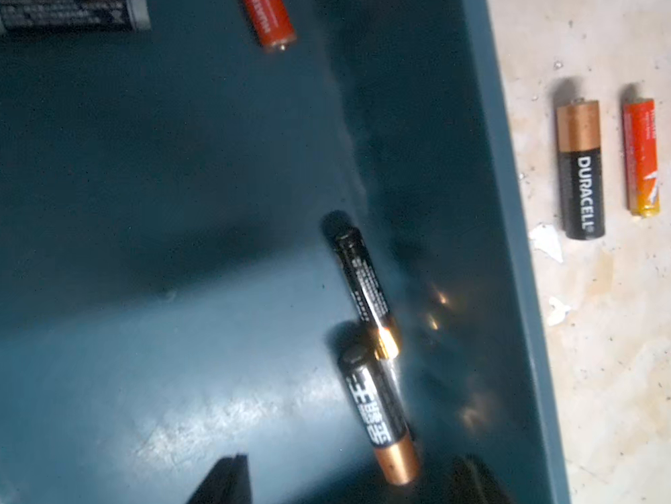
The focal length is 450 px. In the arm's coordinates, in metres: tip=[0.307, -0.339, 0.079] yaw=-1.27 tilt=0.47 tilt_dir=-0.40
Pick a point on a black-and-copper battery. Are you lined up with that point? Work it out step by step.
Black-and-copper battery: pixel (370, 387)
Spot straight below the gripper: (305, 362)
Error right in the picture ≈ 0.020 m
Error up in the picture ≈ -0.008 m
Picture right, in the arm's axes = (cos(yaw), sin(yaw)) = (cos(-1.27), sin(-1.27)) = (0.296, -0.955)
Picture up, in the arm's axes = (-sin(yaw), cos(yaw)) = (0.955, 0.296)
Move = error right × picture right + error up × picture up = 0.020 × (0.296, -0.955) + (-0.008) × (0.955, 0.296) = (-0.002, -0.021) m
Goal = tip + move = (0.307, -0.339) + (-0.002, -0.021) = (0.305, -0.360) m
Length of the move = √((-0.002)² + (-0.021)²) = 0.021 m
Lined up (within 0.02 m)? 0.021 ≥ 0.02, so no
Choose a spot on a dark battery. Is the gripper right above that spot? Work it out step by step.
Dark battery: pixel (347, 242)
Spot straight below the gripper: (305, 362)
Error right in the picture ≈ 0.013 m
Error up in the picture ≈ 0.039 m
Picture right, in the arm's axes = (cos(yaw), sin(yaw)) = (cos(-1.27), sin(-1.27)) = (0.296, -0.955)
Picture up, in the arm's axes = (-sin(yaw), cos(yaw)) = (0.955, 0.296)
Move = error right × picture right + error up × picture up = 0.013 × (0.296, -0.955) + 0.039 × (0.955, 0.296) = (0.041, -0.001) m
Goal = tip + move = (0.307, -0.339) + (0.041, -0.001) = (0.348, -0.340) m
Length of the move = √(0.041² + (-0.001)²) = 0.041 m
Lined up (within 0.02 m)? 0.041 ≥ 0.02, so no
